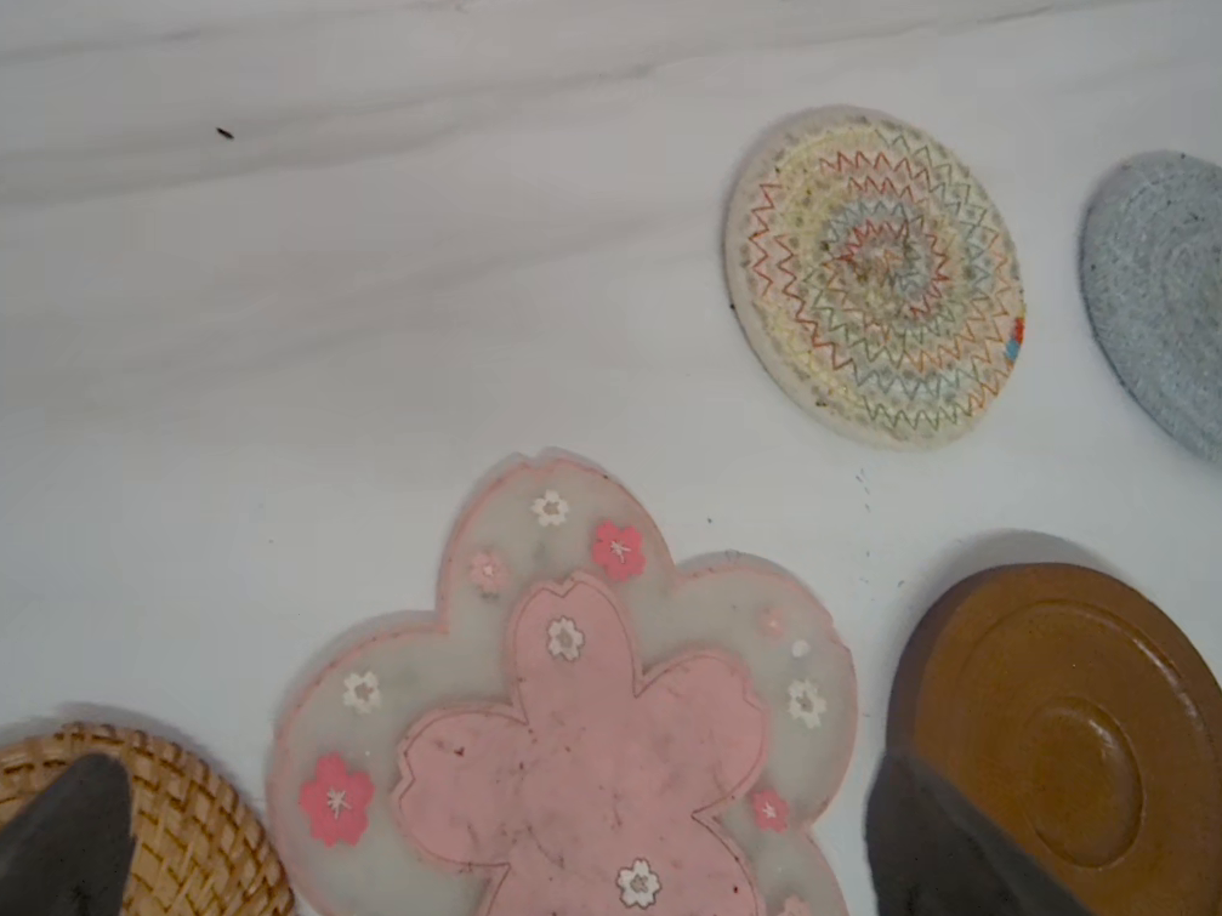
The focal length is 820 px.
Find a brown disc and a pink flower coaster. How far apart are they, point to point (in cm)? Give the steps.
Brown disc: pixel (1057, 699), depth ≈ 23.0 cm
Pink flower coaster: pixel (555, 769), depth ≈ 20.6 cm
Difference across the image ≈ 14.3 cm
Depth difference = 23.0 − 20.6 = 2.4 cm
Total distance = √(difference across the image² + depth difference²) = √(14.3² + 2.4²) = 14.5 cm
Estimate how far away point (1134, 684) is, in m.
0.235
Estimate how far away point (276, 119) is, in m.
0.238
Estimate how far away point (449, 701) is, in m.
0.205
